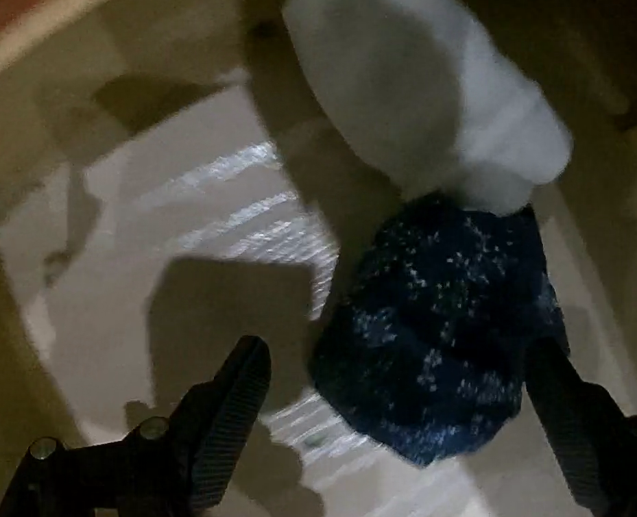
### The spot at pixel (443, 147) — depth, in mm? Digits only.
117

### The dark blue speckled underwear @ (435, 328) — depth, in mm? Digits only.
114

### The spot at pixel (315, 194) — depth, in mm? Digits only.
148

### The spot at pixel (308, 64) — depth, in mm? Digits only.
122

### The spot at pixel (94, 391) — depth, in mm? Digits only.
139

